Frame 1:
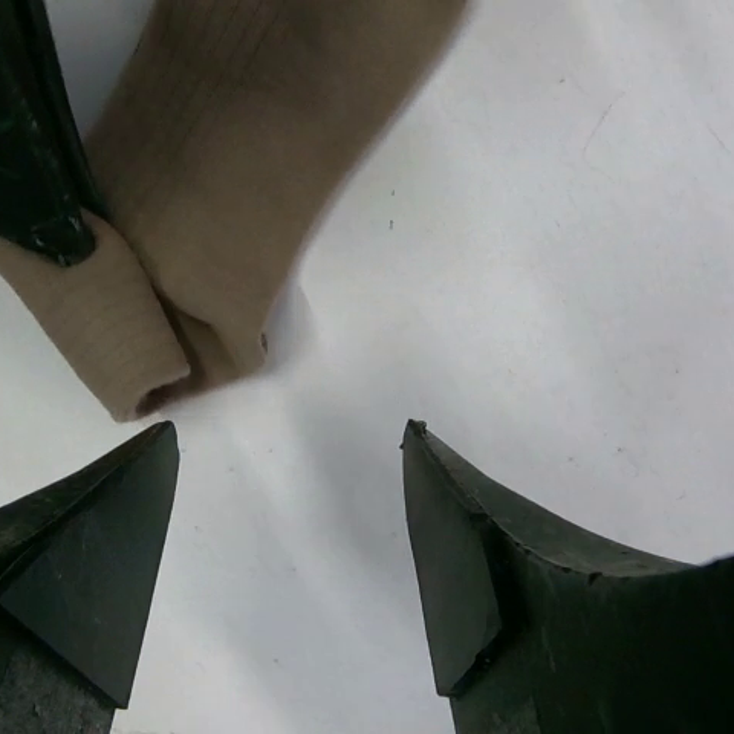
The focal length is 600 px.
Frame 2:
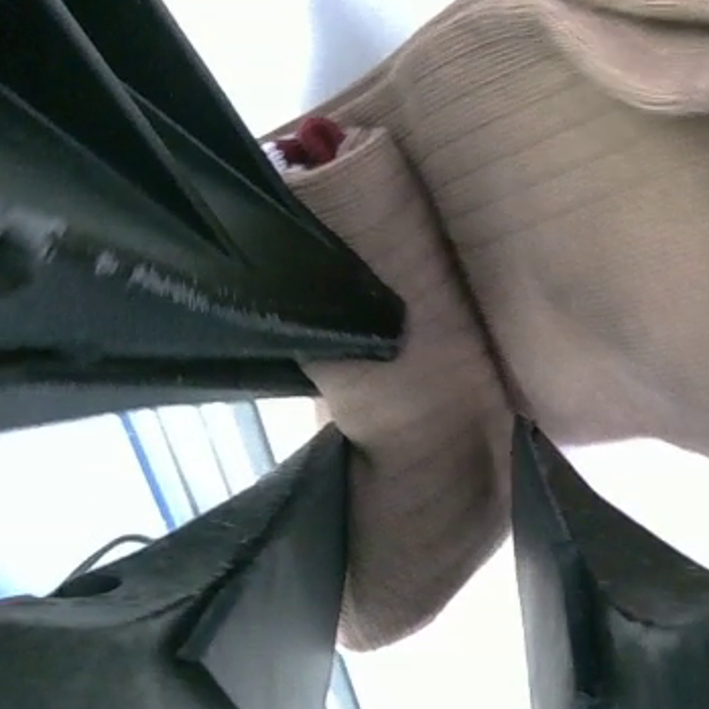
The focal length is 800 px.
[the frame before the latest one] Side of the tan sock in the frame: left.
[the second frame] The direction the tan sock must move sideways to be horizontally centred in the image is left.
